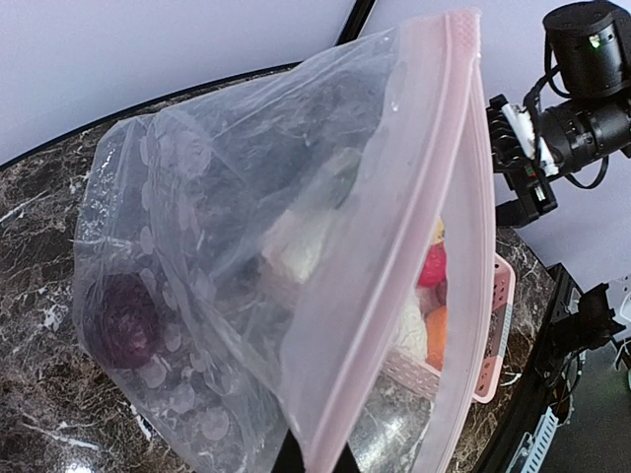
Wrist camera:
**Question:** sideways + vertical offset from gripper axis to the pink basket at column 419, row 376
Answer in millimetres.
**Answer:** You'd move 116 mm to the right and 180 mm down.

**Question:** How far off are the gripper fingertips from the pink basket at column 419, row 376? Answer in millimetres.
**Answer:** About 277 mm straight-line.

